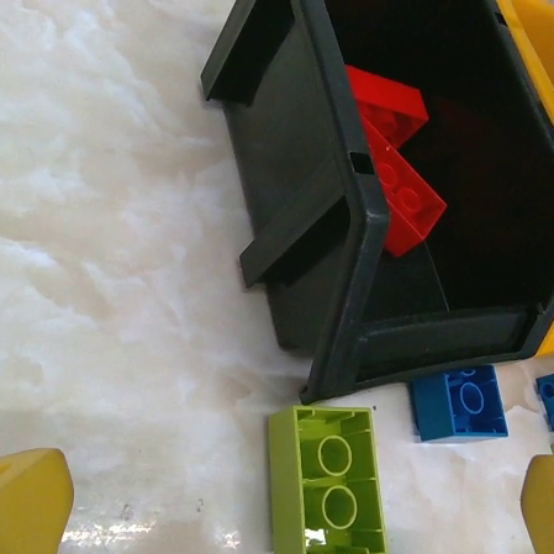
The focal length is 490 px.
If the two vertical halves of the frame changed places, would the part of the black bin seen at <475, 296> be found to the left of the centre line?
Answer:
yes
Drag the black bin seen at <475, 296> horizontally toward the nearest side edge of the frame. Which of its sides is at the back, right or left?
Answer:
left
